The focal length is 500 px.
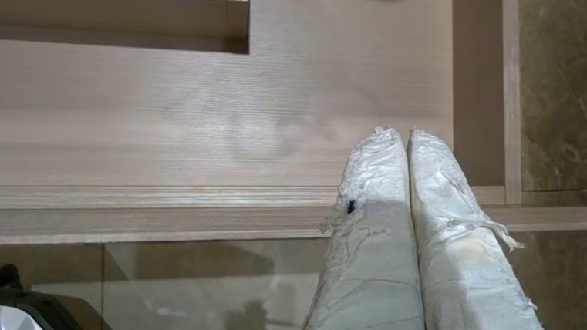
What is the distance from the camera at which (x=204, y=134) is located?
0.558 m

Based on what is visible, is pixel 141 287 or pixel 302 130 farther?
pixel 141 287

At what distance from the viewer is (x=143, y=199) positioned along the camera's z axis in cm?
42.6

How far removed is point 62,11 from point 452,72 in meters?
0.426

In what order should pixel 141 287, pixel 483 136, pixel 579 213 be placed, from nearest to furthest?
pixel 579 213 < pixel 483 136 < pixel 141 287

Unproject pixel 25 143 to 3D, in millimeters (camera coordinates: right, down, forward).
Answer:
(-265, -21, 533)

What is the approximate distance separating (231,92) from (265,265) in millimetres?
344

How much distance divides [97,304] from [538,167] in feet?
2.173

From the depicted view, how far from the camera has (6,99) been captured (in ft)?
1.750

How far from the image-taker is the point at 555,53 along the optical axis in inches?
22.74

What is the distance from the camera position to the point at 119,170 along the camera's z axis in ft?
1.783

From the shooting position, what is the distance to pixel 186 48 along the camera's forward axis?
0.560 metres

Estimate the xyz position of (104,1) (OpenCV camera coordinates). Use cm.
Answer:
(-16.5, -14.5, 46.4)

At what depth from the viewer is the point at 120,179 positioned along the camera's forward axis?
54.3 centimetres

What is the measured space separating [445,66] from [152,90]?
1.132ft

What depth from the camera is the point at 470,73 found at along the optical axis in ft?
1.822

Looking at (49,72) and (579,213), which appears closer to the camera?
(579,213)

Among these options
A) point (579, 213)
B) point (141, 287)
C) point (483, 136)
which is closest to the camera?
point (579, 213)

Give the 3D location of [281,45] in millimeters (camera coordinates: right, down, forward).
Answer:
(-12, -138, 577)

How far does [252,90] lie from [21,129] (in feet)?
0.764

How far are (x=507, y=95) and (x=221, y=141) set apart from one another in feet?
1.014

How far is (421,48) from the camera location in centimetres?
60.1
